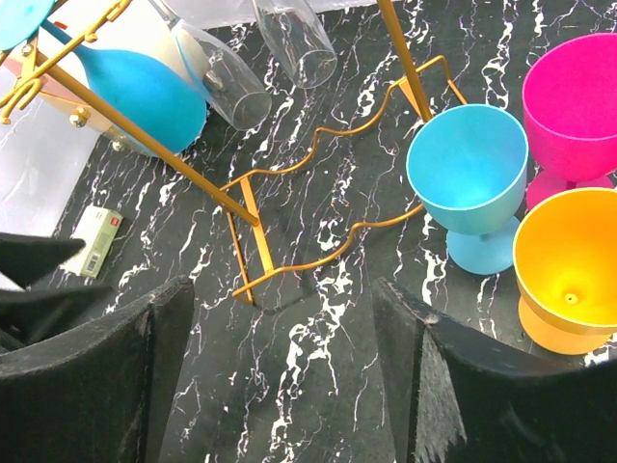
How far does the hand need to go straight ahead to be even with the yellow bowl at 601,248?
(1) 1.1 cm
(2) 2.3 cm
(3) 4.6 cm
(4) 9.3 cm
4

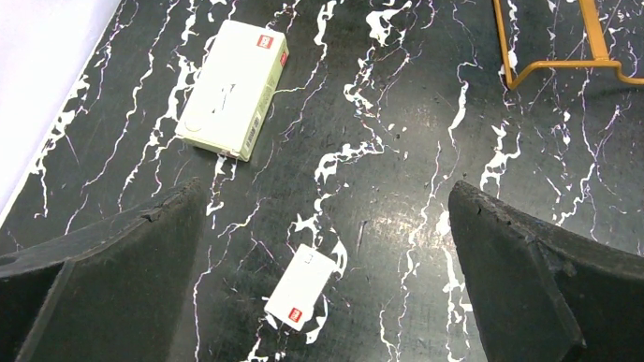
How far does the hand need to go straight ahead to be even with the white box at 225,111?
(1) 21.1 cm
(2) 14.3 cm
2

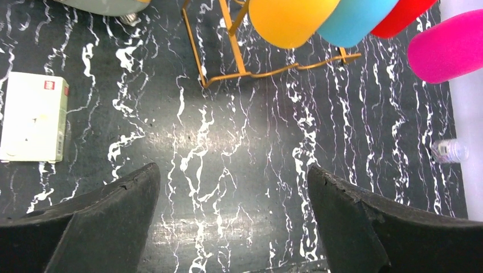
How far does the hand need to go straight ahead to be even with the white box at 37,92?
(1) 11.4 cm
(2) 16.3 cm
2

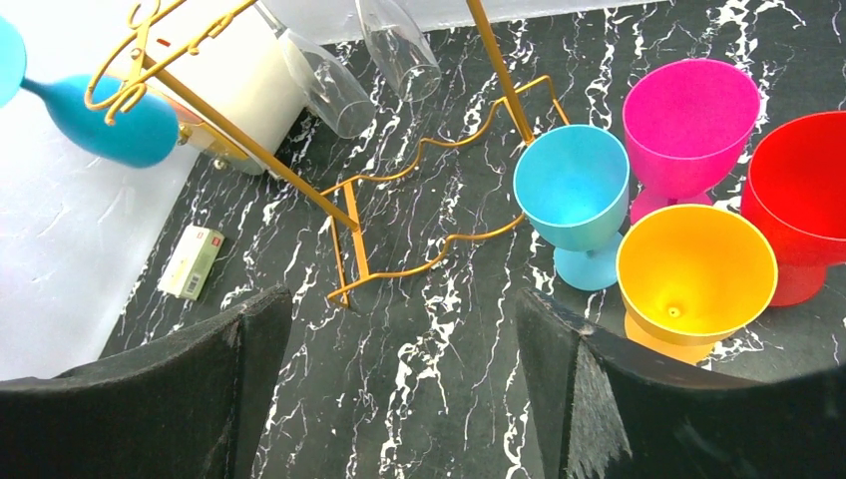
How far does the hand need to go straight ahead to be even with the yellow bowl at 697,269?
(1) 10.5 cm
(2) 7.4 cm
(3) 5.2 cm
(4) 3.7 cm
1

